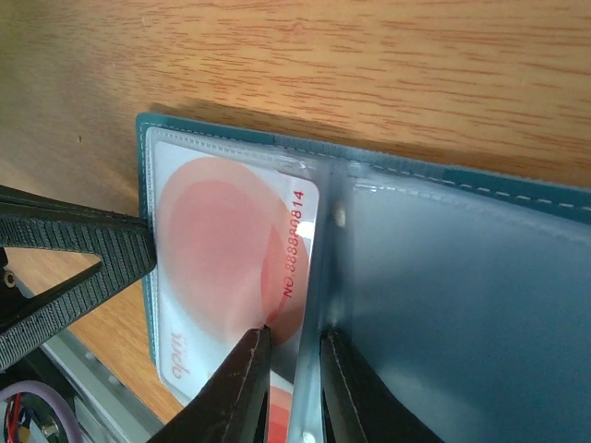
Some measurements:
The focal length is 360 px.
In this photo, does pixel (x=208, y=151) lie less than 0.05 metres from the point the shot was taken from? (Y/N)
N
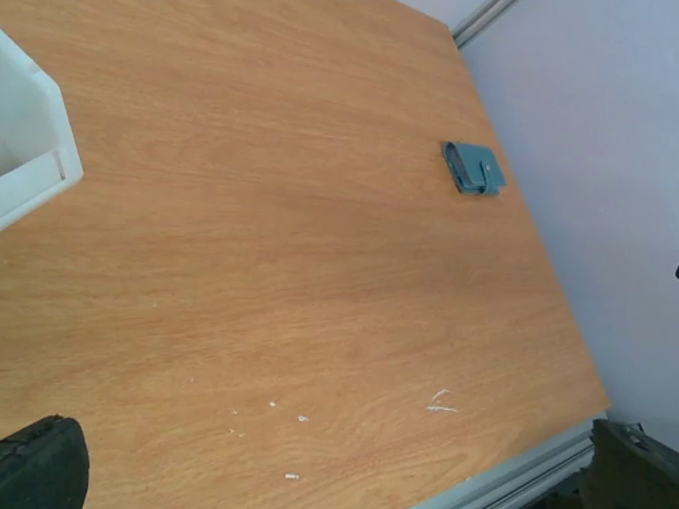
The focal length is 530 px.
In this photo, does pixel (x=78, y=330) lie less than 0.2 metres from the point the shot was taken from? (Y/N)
N
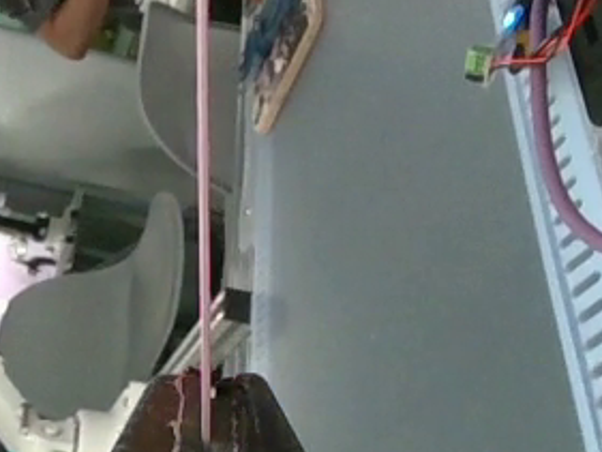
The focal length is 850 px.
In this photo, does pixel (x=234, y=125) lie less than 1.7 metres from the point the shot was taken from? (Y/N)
Y
